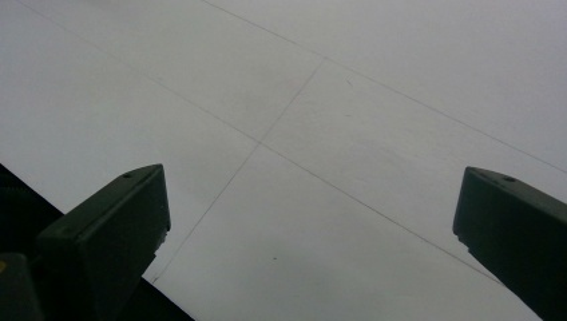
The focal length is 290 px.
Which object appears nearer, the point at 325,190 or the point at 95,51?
the point at 325,190

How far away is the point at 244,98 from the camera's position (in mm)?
219

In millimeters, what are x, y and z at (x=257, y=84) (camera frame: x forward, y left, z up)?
(224, 20, 58)

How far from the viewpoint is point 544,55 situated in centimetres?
23.5

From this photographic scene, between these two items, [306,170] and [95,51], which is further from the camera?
[95,51]

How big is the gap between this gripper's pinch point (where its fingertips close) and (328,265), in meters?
0.08

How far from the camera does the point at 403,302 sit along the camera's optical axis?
16.2cm

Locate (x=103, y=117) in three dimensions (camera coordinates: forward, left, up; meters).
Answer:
(0.213, 0.132, 0.032)

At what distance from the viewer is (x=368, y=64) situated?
232 millimetres

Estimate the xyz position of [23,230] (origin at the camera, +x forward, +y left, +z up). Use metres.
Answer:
(0.179, 0.161, -0.044)

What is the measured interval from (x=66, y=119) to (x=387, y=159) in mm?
232

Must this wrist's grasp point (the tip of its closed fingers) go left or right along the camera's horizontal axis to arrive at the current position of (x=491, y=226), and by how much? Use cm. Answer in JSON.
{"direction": "right", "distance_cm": 4.7}

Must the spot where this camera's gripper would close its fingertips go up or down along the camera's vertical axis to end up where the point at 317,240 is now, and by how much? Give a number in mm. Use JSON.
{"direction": "down", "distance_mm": 42}

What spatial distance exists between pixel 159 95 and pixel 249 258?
0.456ft

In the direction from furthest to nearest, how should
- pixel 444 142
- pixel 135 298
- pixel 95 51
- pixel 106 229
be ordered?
1. pixel 95 51
2. pixel 444 142
3. pixel 135 298
4. pixel 106 229

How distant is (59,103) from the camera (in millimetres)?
217

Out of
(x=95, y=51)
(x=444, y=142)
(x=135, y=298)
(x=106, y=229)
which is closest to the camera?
(x=106, y=229)

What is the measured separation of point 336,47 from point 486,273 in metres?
0.19

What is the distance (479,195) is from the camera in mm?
81

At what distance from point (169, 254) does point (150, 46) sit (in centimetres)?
17.1

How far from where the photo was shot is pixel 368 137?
205mm

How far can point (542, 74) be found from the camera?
227mm

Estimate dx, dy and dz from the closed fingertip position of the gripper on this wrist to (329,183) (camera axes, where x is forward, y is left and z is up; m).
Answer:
(0.079, -0.022, -0.009)

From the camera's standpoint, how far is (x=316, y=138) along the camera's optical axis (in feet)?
0.67

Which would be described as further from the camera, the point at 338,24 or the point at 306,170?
the point at 338,24

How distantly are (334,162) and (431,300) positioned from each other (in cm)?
9.8

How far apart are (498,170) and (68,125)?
11.92 inches
